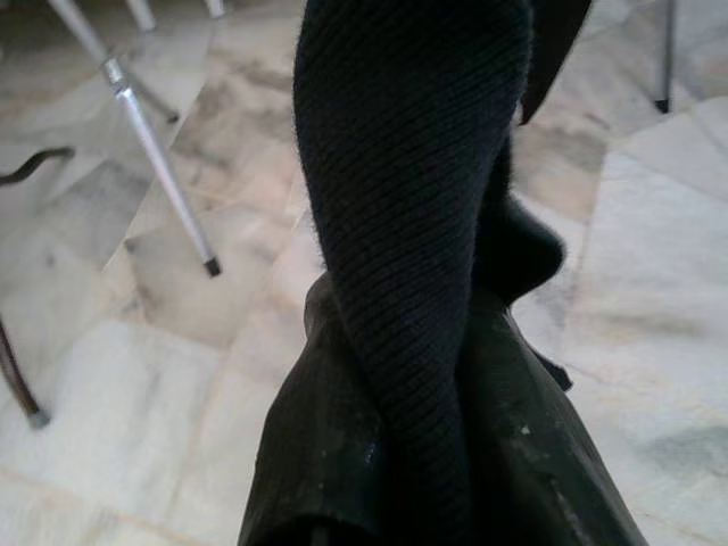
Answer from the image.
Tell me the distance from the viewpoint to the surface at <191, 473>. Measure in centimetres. The depth is 73.0 cm.
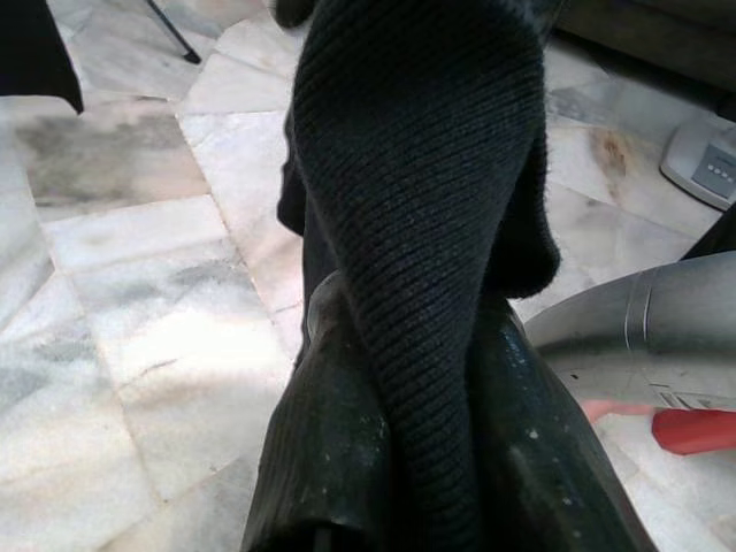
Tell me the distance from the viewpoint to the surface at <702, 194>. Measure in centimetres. The depth is 114.4 cm.
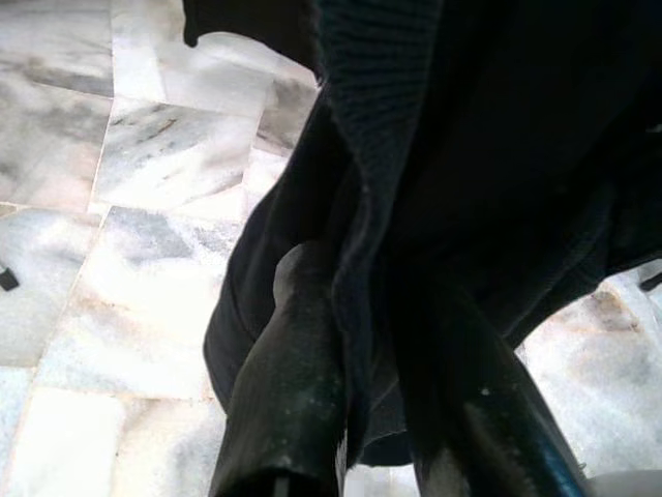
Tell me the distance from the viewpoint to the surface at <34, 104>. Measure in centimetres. The depth is 94.8 cm.
